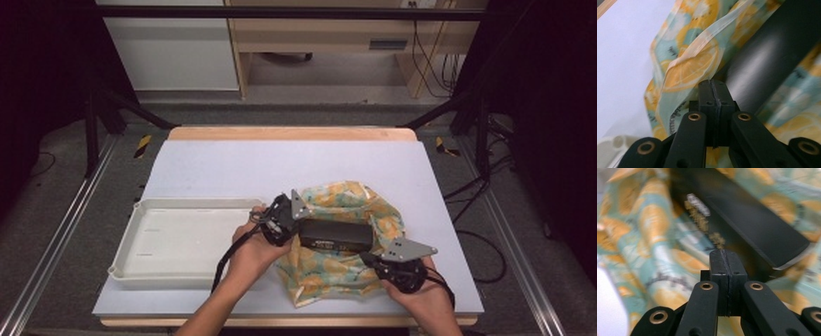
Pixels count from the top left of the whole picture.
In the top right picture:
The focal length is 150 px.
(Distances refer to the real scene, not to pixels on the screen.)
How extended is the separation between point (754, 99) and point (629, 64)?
201 mm

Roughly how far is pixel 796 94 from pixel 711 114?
13.3 cm

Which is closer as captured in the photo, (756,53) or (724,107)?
(724,107)

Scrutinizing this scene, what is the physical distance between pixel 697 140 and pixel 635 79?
0.20 m

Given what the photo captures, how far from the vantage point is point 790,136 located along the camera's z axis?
6.17 inches

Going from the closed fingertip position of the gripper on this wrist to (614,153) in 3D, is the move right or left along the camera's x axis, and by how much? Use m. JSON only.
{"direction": "left", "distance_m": 0.114}

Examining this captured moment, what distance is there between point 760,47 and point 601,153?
0.20 meters

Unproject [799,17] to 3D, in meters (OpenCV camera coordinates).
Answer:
(0.084, -0.062, 0.150)

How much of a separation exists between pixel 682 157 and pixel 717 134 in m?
0.04

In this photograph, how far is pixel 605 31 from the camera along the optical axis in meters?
0.28

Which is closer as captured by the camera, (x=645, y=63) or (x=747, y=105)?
(x=747, y=105)

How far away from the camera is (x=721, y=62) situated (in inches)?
5.56

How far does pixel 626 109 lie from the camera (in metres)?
0.20

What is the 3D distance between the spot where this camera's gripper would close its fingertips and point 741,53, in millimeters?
57

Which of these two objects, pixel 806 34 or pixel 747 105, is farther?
pixel 806 34

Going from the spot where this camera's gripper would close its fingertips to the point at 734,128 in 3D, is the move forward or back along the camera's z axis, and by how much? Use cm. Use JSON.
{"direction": "back", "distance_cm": 4.3}

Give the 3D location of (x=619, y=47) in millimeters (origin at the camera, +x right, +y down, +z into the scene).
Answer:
(-157, -65, 253)

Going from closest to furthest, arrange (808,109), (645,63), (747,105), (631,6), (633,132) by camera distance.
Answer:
(747,105) → (808,109) → (633,132) → (645,63) → (631,6)

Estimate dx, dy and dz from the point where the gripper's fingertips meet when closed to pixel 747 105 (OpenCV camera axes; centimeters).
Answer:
(3.0, 0.9, 0.5)

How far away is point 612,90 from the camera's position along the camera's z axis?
219mm

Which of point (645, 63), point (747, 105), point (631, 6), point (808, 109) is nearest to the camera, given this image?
point (747, 105)

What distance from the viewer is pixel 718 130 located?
8.2 cm

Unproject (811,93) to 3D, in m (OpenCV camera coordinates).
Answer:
(0.109, 0.010, 0.171)

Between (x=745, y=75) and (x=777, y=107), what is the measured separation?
65mm

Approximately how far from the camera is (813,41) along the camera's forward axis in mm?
139

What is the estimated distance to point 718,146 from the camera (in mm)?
83

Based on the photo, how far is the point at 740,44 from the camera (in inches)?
6.32
